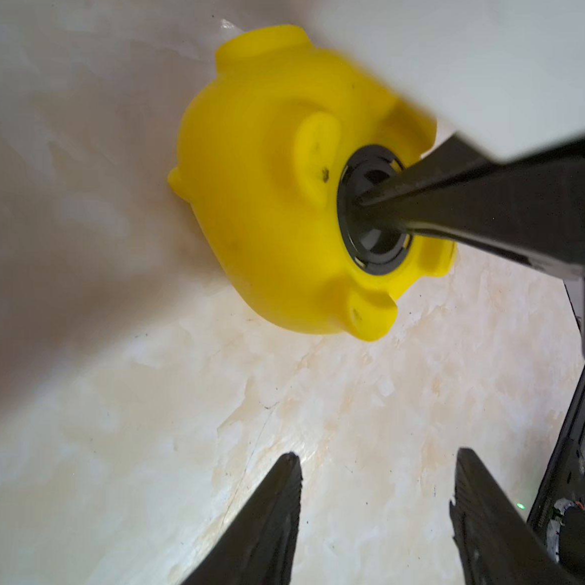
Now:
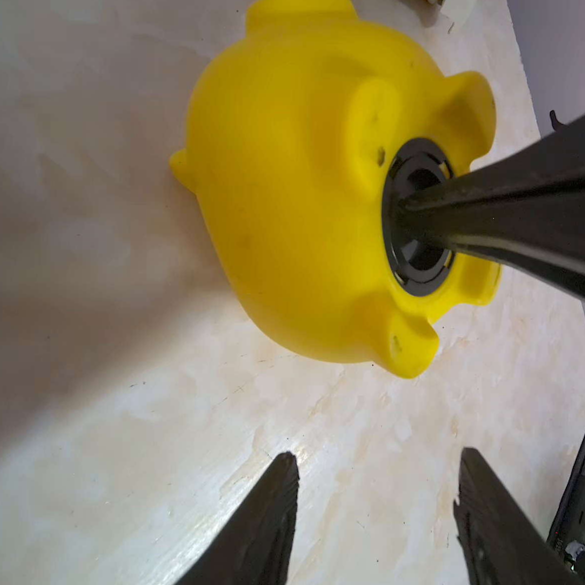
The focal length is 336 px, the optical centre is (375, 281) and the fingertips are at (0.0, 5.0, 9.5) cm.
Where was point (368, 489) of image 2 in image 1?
[355, 438]
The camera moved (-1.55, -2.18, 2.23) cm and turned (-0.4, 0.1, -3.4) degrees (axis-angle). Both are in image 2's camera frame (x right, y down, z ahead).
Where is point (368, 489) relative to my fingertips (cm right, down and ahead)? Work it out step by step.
Same point in image 1: (355, 438)
Lens distortion: small
Without the rotation = (355, 438) rotated by (0.4, -0.1, 3.4) degrees = (345, 434)
Disparity in y = 434 - 489 = -55 px
Pixels from centre = 434 - 281 = 153 px
Depth = (focal length * move down - pixels from centre * move ahead) / disparity = (336 * (-2.18) - 153 * 2.23) / (-55) = (-732.48 - 341.19) / (-55) = -1073.67 / (-55) = 19.5 cm
Right of the camera: about -0.4 cm
Down from the camera: about 11.3 cm
From the fingertips = (right, down, depth) - fingertips = (-0.4, 11.3, 19.5) - (0.0, 5.0, 9.5) = (-0.4, 6.3, 10.0) cm
Would closing now pinch that exact spot? no
